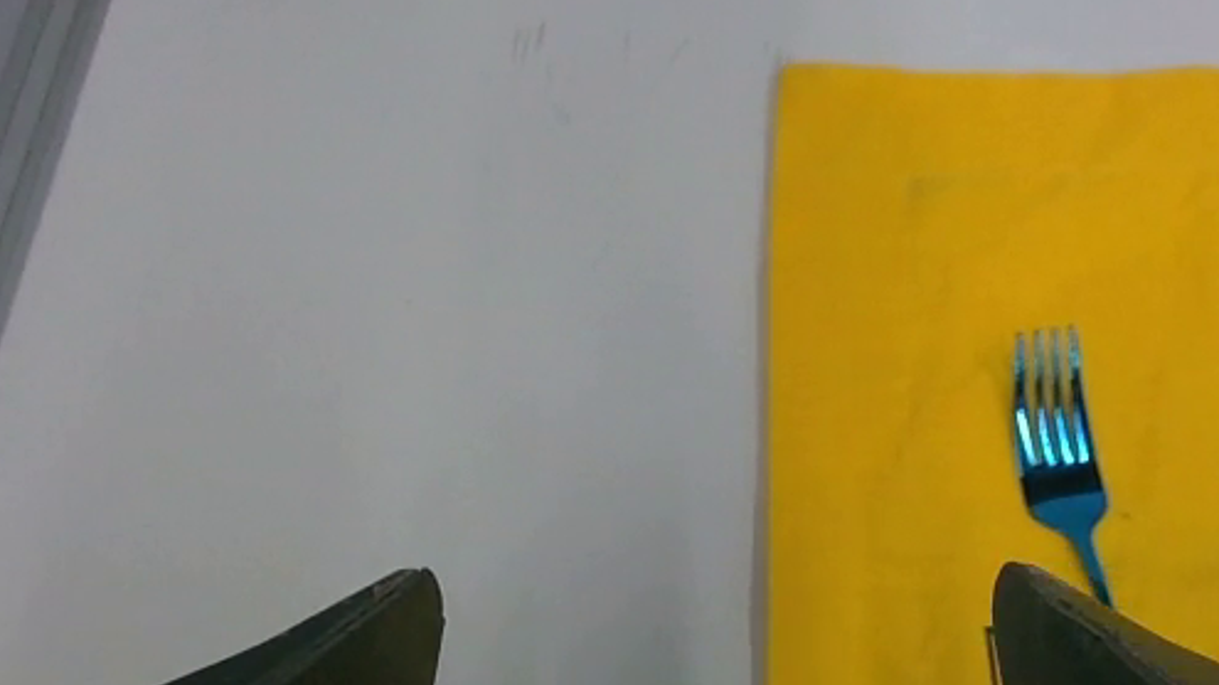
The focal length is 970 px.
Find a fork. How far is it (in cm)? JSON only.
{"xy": [1060, 447], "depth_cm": 28.0}
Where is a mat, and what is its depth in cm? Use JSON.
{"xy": [892, 420], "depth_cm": 28.6}
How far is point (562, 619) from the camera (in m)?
0.27
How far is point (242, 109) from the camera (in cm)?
34.2
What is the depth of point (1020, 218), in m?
0.31
